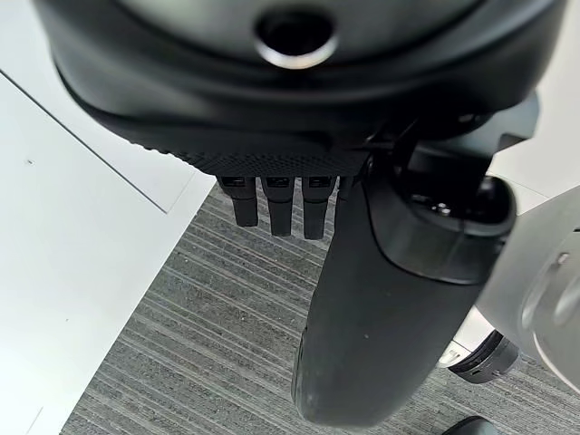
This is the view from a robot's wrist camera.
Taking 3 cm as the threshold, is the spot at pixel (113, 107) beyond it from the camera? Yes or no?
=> yes
